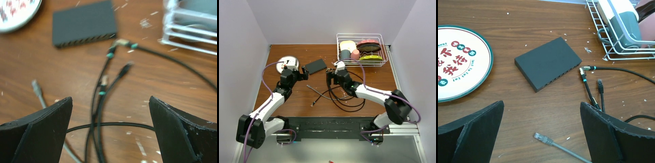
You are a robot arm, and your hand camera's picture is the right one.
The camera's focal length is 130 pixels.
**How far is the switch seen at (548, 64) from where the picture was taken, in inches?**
Approximately 13.5 inches

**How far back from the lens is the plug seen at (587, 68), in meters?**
Approximately 0.388 meters

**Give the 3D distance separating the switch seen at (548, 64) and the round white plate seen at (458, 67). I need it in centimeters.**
Approximately 21.5 centimeters

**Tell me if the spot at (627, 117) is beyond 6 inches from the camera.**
Yes

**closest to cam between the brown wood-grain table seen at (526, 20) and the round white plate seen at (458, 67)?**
The round white plate

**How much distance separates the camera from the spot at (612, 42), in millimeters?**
Approximately 394 millimeters

